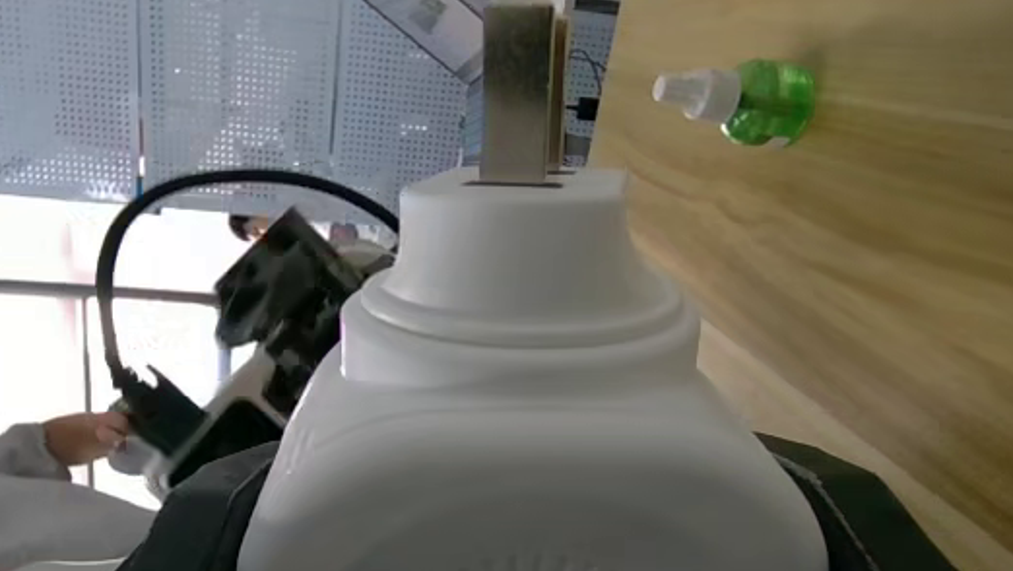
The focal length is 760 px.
Prompt: Length of the small white cap at [707, 94]? Tell me briefly.
Response: In real life, the small white cap at [707, 94] is about 43 millimetres long.

Prompt: Please tell me the depth of the small white cap at [707, 94] as seen from the camera. Tell me briefly.
Response: The estimated depth of the small white cap at [707, 94] from the camera is 391 millimetres.

Prompt: Does the small white cap at [707, 94] measure less than 60 millimetres from side to side?
Response: Yes.

